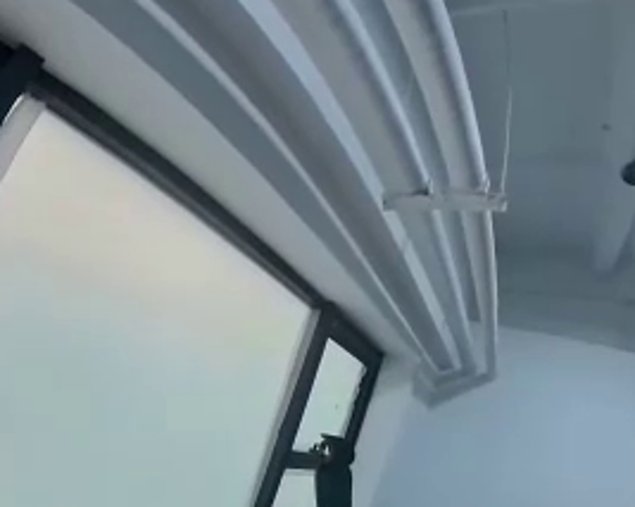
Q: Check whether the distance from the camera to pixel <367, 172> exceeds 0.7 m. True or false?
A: True.
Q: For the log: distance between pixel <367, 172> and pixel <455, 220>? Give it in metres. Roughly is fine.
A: 0.5 m.
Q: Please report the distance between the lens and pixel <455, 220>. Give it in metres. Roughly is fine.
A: 1.6 m.
